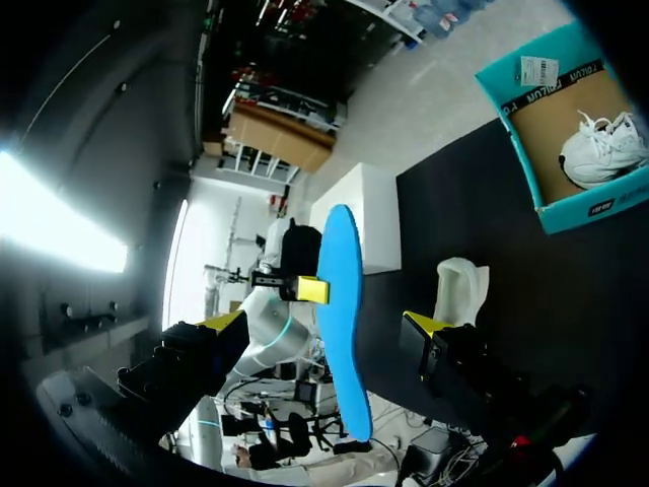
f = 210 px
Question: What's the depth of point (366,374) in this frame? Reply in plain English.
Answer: Looks like 59.9cm.

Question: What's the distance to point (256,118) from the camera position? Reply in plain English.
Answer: Depth: 281.7cm.

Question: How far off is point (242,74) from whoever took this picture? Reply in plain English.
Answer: About 240.8cm from the camera.

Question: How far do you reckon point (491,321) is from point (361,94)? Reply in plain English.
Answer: It comes to 337.3cm.

